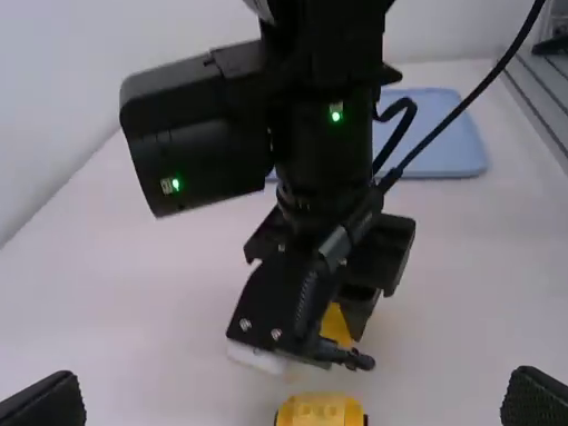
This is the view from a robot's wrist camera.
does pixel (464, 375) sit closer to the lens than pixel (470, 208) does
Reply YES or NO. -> YES
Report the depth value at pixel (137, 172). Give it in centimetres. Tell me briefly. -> The image puts pixel (137, 172) at a depth of 20.0 cm.
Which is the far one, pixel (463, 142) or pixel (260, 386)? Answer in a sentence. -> Between pixel (463, 142) and pixel (260, 386), the more distant from the lens is pixel (463, 142).
